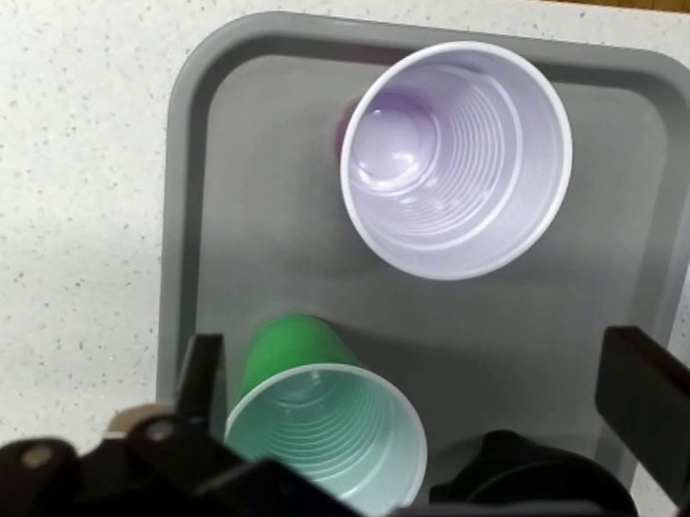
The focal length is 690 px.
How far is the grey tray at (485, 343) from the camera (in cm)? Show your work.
Actual size ≈ 30.3 cm
Edges: (164, 235), (680, 289)
Size in the image = √((680 − 164)² + (289 − 235)²) = 519 px
Depth = focal length × actual size ÷ size in the image = 690 × 30.3 ÷ 519 = 40.3 cm
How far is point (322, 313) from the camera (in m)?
0.411
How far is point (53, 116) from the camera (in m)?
0.367
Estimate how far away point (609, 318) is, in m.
0.429
